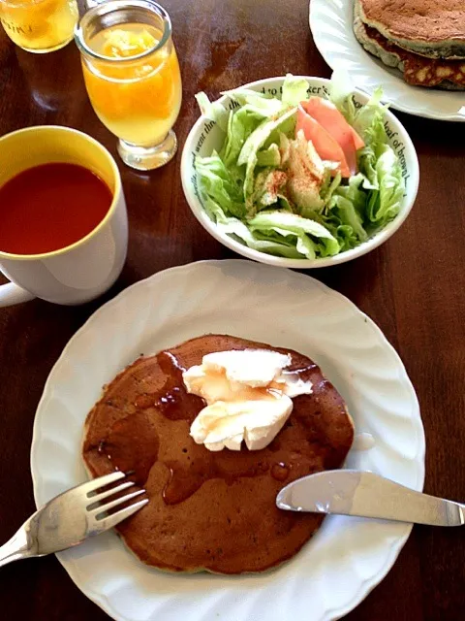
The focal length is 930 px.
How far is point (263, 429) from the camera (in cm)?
52.8
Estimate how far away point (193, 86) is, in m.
0.692
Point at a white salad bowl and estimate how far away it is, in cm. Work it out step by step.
Pixel: (216, 138)
Opposite edges: (181, 169), (418, 186)
Apparent size = √((418 - 181)² + (186 - 169)²) = 238 px
True size ≈ 15.5 cm
Distance = focal length × true size / apparent size = 930 × 15.5 / 238 = 60.6 cm
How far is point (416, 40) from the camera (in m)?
0.670
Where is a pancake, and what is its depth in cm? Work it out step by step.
Pixel: (202, 478)
Opposite edges: (86, 428), (321, 515)
Apparent size = √((321 - 86)² + (515 - 428)²) = 251 px
True size ≈ 14.5 cm
Distance = focal length × true size / apparent size = 930 × 14.5 / 251 = 53.7 cm
